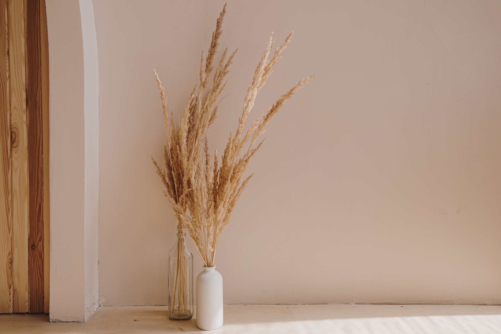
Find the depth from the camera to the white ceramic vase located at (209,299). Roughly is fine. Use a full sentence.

The white ceramic vase located at (209,299) sits 119 cm from the camera.

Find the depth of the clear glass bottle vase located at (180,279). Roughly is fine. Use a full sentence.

The clear glass bottle vase located at (180,279) sits 126 cm from the camera.

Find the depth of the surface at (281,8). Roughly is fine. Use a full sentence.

The surface at (281,8) sits 135 cm from the camera.

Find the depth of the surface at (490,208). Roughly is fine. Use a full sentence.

The surface at (490,208) sits 138 cm from the camera.

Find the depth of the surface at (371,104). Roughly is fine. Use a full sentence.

The surface at (371,104) sits 137 cm from the camera.

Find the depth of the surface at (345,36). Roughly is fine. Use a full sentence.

The surface at (345,36) sits 136 cm from the camera.

